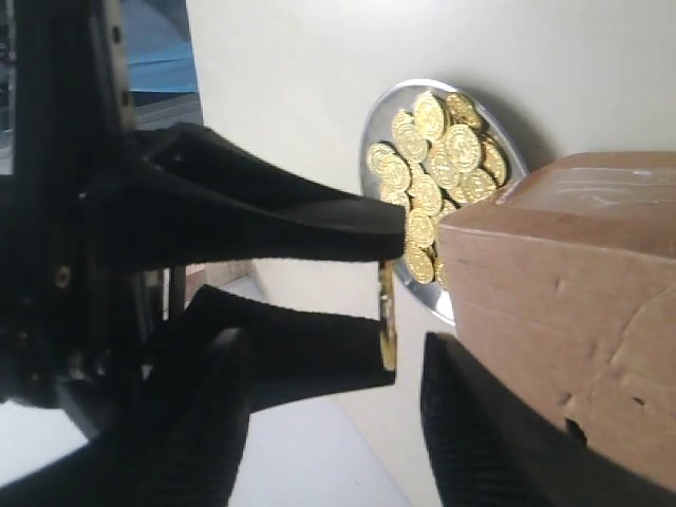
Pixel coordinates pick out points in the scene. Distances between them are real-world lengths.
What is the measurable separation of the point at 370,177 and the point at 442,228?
0.23 metres

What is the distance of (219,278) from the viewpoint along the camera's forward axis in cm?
93.5

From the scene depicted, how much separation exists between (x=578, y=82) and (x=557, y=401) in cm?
16.4

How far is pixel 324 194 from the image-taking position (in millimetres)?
127

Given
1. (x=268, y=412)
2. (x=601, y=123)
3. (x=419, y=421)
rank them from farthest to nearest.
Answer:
1. (x=268, y=412)
2. (x=419, y=421)
3. (x=601, y=123)

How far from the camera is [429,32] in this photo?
1.171 feet

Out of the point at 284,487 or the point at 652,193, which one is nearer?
the point at 652,193

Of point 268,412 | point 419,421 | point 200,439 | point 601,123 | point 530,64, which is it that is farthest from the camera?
point 268,412

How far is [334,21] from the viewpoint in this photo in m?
0.45

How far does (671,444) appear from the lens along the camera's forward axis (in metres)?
0.18

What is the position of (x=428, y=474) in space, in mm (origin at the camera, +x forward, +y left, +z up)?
(595, -105, -278)

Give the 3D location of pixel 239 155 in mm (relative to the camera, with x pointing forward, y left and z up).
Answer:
(129, 24, 18)

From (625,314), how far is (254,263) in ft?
2.52

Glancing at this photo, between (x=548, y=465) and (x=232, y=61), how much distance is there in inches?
26.45

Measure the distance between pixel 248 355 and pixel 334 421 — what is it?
2.222ft

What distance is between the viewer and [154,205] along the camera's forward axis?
0.10 meters

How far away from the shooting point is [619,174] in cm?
23.2

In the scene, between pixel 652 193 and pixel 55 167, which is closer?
pixel 55 167

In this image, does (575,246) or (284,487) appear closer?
(575,246)

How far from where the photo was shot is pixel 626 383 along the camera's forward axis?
0.18 metres

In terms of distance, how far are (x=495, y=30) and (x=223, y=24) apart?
0.45 metres

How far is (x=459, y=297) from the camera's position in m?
0.25

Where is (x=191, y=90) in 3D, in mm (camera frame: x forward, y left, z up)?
(1642, 454, 439)
